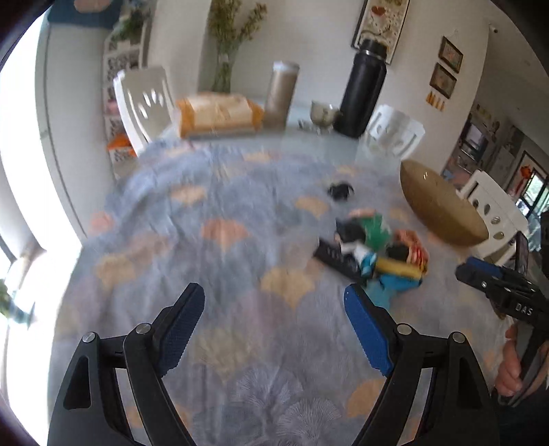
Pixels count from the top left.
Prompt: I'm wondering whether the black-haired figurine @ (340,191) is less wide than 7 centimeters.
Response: yes

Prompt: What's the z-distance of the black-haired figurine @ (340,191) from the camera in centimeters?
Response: 31.3

